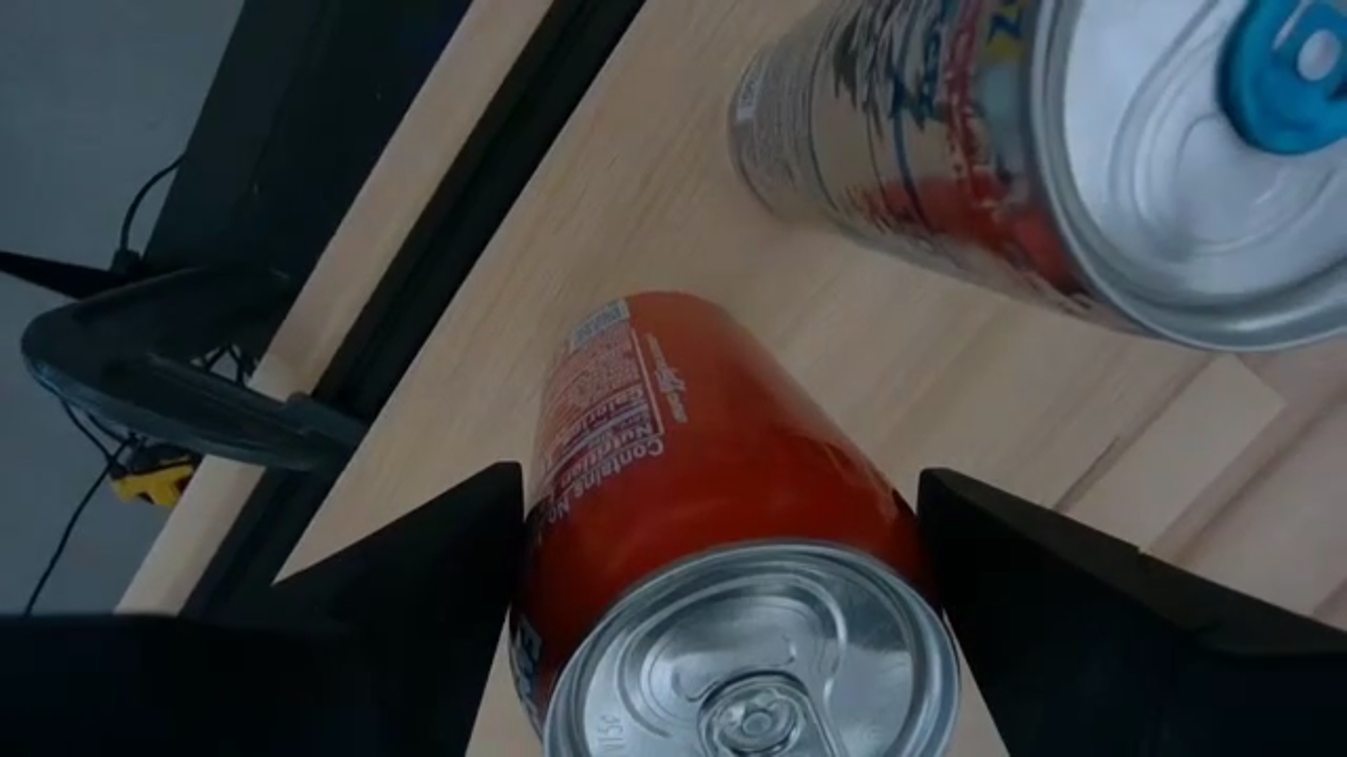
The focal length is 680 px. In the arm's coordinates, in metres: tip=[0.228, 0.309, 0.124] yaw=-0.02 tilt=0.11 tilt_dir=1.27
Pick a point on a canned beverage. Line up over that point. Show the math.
Canned beverage: at (727, 631)
Where the gripper would land: (740, 503)
Offset right in the picture ≈ -0.006 m
Offset up in the picture ≈ -0.001 m
Picture right, in the arm's axes = (cos(yaw), sin(yaw)) = (cos(-0.02), sin(-0.02)) = (1.000, -0.020)
Picture up, in the arm's axes = (-sin(yaw), cos(yaw)) = (0.020, 1.000)
Move = offset right × picture right + offset up × picture up = -0.006 × (1.000, -0.020) + (-0.001) × (0.020, 1.000) = (-0.006, -0.001) m
Goal = tip + move = (0.228, 0.309) + (-0.006, -0.001) = (0.222, 0.308) m
Distance to move = √((-0.006)² + (-0.001)²) = 0.006 m
Lined up to begin with (within 0.02 m)? 0.006 < 0.02, so yes
